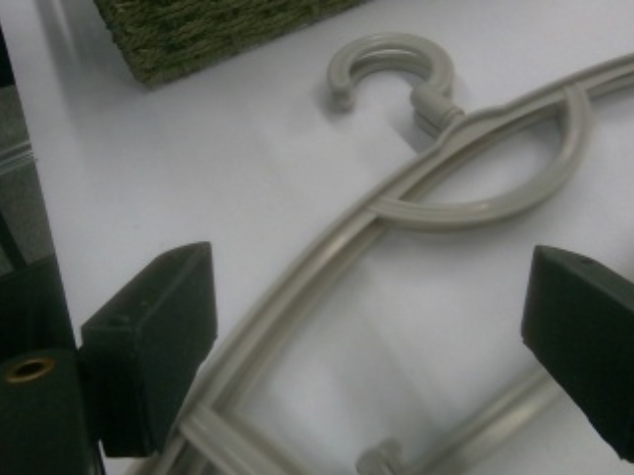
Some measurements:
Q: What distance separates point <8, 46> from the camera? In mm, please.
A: 296
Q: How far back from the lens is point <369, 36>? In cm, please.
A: 24.1
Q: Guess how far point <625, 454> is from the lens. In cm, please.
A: 6.9
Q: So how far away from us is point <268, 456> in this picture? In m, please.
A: 0.143
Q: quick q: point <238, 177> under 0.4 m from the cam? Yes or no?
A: yes
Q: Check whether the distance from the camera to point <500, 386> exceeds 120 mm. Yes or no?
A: yes
